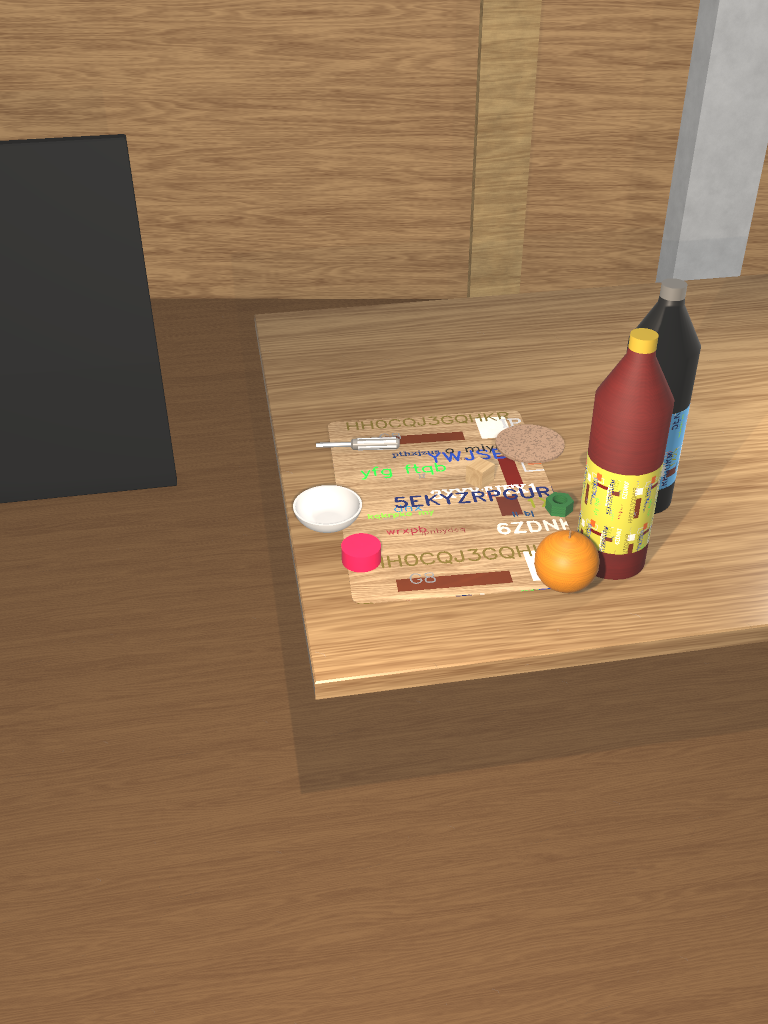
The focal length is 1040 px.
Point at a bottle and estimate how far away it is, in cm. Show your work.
Location: (626, 458)
Edge pixels: (588, 448), (663, 458)
Apparent size = sqrt((663 - 588)**2 + (458 - 448)**2) = 76 px
True size ~ 8.5 cm
Depth = focal length * true size / apparent size = 1040 * 8.5 / 76 = 116.3 cm
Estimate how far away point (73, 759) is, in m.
2.223
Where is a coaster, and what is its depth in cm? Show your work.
Location: (529, 443)
Edge pixels: (496, 439), (563, 448)
Apparent size = sqrt((563 - 496)**2 + (448 - 439)**2) = 68 px
True size ~ 9.7 cm
Depth = focal length * true size / apparent size = 1040 * 9.7 / 68 = 148.4 cm
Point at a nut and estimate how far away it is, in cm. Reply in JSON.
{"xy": [559, 504], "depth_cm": 138.3}
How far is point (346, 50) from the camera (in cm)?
353.5
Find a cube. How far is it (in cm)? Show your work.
Location: (480, 473)
Edge pixels: (478, 487), (481, 458)
Apparent size = sqrt((481 - 478)**2 + (487 - 458)**2) = 29 px
True size ~ 4.1 cm
Depth = focal length * true size / apparent size = 1040 * 4.1 / 29 = 147.0 cm
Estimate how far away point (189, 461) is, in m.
3.149
